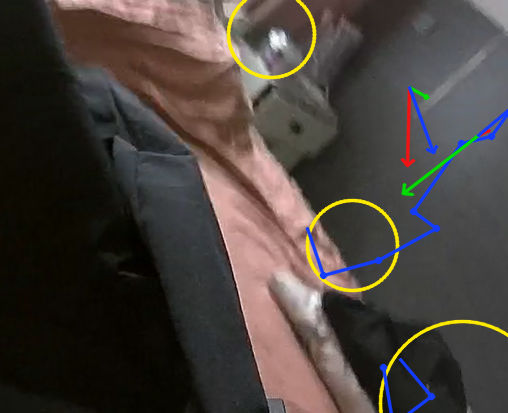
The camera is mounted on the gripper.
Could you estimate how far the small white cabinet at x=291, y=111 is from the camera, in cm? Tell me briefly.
That's 162 cm.
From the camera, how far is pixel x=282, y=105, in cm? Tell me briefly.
Depth: 158 cm.
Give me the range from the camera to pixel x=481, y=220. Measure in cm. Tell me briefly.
About 140 cm from the camera.
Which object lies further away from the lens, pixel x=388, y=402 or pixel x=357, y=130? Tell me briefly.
Pixel x=357, y=130 is the farther one.
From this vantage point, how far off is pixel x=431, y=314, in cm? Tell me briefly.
142 cm, roughly.
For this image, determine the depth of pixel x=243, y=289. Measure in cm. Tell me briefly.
Looks like 57 cm.
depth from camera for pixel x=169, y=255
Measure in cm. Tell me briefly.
12 cm or so.
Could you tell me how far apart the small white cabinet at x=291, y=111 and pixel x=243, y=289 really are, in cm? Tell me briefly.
My estimate is 113 cm.
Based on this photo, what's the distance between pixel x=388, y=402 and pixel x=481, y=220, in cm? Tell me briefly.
~106 cm
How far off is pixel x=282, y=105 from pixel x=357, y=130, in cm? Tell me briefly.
36 cm or so.
